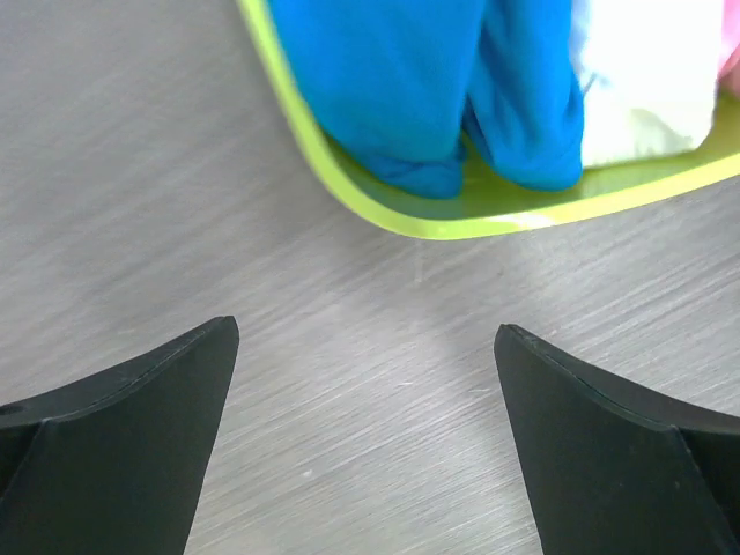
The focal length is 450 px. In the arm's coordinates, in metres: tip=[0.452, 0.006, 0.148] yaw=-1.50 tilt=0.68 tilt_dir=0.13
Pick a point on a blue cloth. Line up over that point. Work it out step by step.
Blue cloth: pixel (391, 72)
Where the gripper would land: (377, 265)
Offset right in the picture ≈ 0.008 m
Offset up in the picture ≈ 0.086 m
Picture right, in the arm's axes = (cos(yaw), sin(yaw)) = (cos(-1.50), sin(-1.50)) = (0.071, -0.997)
Picture up, in the arm's axes = (-sin(yaw), cos(yaw)) = (0.997, 0.071)
Move = offset right × picture right + offset up × picture up = 0.008 × (0.071, -0.997) + 0.086 × (0.997, 0.071) = (0.086, -0.002) m
Target = tip + move = (0.452, 0.006) + (0.086, -0.002) = (0.538, 0.004) m
Distance to move = √(0.086² + (-0.002)²) = 0.086 m
Lined up before moving (within 0.02 m)? 0.086 ≥ 0.02, so no
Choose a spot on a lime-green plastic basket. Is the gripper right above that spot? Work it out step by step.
Lime-green plastic basket: pixel (491, 207)
Where the gripper would land: (377, 265)
Offset right in the picture ≈ 0.052 m
Offset up in the picture ≈ 0.038 m
Picture right, in the arm's axes = (cos(yaw), sin(yaw)) = (cos(-1.50), sin(-1.50)) = (0.071, -0.997)
Picture up, in the arm's axes = (-sin(yaw), cos(yaw)) = (0.997, 0.071)
Move = offset right × picture right + offset up × picture up = 0.052 × (0.071, -0.997) + 0.038 × (0.997, 0.071) = (0.042, -0.049) m
Target = tip + move = (0.452, 0.006) + (0.042, -0.049) = (0.494, -0.043) m
Distance to move = √(0.042² + (-0.049)²) = 0.065 m
Lined up (within 0.02 m)? 0.065 ≥ 0.02, so no
